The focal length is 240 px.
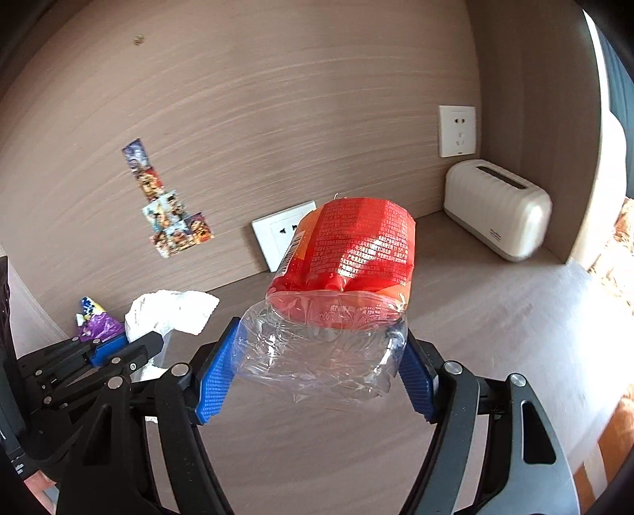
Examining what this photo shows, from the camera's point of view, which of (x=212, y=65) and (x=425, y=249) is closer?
(x=212, y=65)

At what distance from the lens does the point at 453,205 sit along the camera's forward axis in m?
0.340

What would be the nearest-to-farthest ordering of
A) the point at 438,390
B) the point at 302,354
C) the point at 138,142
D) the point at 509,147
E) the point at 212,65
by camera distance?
1. the point at 438,390
2. the point at 302,354
3. the point at 212,65
4. the point at 138,142
5. the point at 509,147

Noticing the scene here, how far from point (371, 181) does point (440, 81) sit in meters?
0.198

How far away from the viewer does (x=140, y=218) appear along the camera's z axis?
0.253 meters

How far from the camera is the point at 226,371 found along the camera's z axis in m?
0.088

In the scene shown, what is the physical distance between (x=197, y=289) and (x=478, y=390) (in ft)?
1.210

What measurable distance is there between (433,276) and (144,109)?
0.403 metres

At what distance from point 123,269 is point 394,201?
427 mm

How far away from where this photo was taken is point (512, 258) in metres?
0.255

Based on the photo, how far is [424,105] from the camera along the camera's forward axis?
0.268m

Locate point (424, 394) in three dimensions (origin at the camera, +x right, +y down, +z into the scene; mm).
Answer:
(36, 45, 66)

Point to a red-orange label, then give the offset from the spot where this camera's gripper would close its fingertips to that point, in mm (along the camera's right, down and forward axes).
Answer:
(357,246), offset (16, -42, -30)

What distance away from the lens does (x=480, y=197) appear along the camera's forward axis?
11.01 inches

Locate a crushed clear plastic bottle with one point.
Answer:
(325,353)

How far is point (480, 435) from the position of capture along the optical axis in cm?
13.0

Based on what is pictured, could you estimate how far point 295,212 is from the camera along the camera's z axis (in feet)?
1.013

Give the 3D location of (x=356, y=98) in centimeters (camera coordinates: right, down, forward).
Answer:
(4.9, -19.8, 24.7)

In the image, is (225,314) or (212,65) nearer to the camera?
(212,65)

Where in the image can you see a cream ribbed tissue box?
[499,206]

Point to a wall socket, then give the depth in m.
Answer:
(456, 131), 0.298 m
